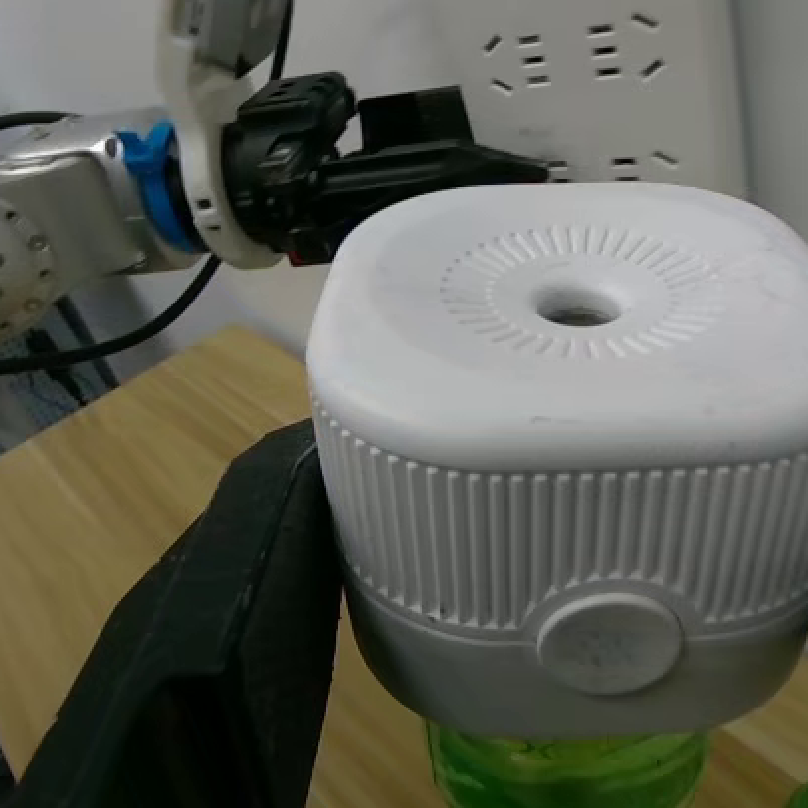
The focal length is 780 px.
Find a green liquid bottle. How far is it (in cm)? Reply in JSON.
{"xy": [564, 775], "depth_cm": 8.8}
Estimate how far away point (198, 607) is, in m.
0.061
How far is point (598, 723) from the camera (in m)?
0.075
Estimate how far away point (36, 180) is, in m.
0.248
